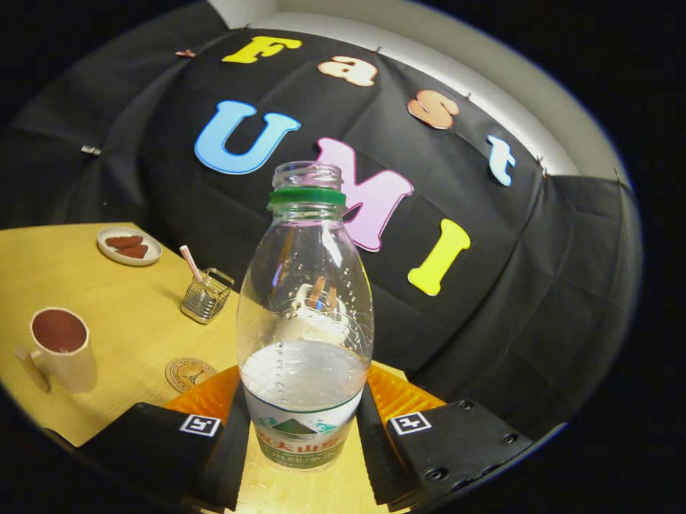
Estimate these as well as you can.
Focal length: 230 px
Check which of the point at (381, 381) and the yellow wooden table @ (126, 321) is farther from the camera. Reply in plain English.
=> That's the yellow wooden table @ (126, 321).
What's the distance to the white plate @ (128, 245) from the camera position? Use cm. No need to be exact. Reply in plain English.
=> Estimated at 47 cm.
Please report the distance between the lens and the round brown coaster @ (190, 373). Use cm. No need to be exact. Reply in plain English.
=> 25 cm.
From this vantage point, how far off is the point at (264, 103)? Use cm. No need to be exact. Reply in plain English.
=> Around 61 cm.
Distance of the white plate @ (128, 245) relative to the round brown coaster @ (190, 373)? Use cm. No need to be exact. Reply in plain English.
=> About 52 cm apart.
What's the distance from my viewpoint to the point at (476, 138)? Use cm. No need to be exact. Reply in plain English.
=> That's 76 cm.
